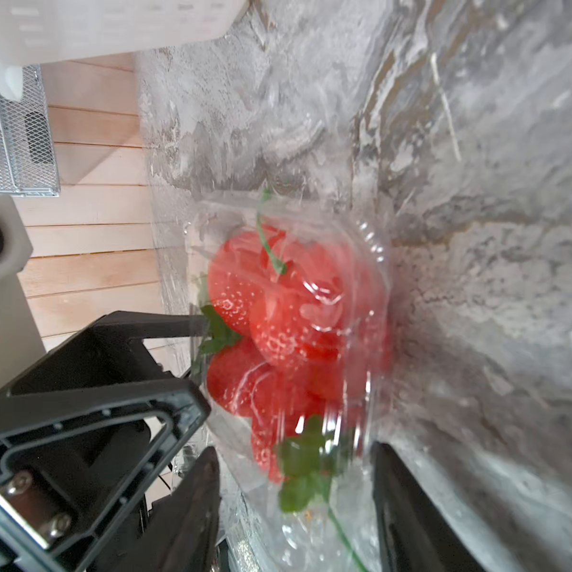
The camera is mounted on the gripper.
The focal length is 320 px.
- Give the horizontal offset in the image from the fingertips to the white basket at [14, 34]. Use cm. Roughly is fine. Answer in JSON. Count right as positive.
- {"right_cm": -11}
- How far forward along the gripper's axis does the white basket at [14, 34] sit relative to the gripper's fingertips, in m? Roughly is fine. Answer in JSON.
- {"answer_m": 0.08}
